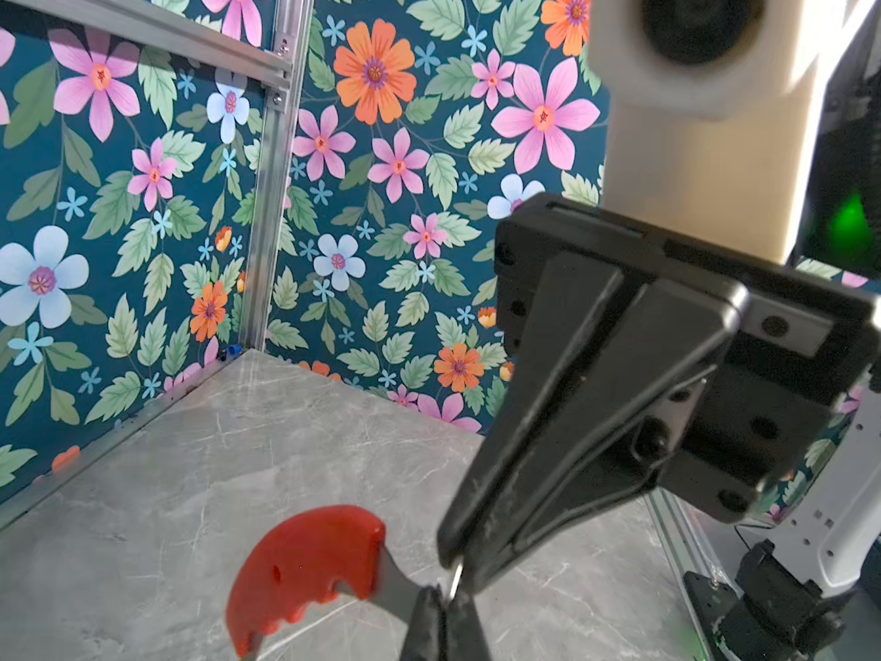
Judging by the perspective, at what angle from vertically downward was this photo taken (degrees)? 69
